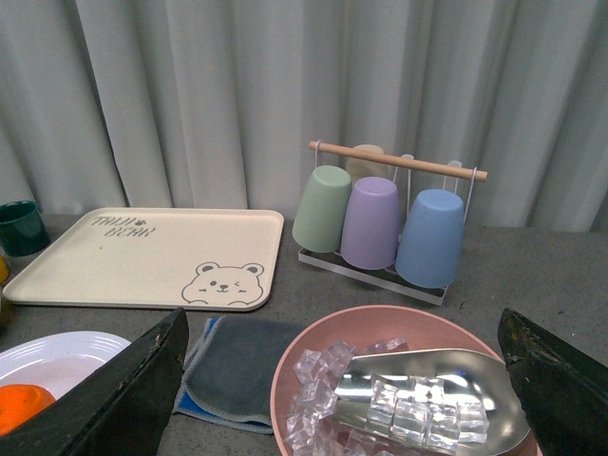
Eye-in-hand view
1. If something were placed exactly halfway between the orange at (x=22, y=401) and the metal scoop at (x=473, y=375), would it appear to the left of the orange at (x=22, y=401)?
No
2. Suppose a tracker confused the two and placed the metal scoop at (x=473, y=375) at the orange at (x=22, y=401)'s location. In the image, is its error toward the left or right?
Left
3. If this picture were projected onto a screen, which side would the plate at (x=53, y=363) be on for the audience in front: right or left?
Left
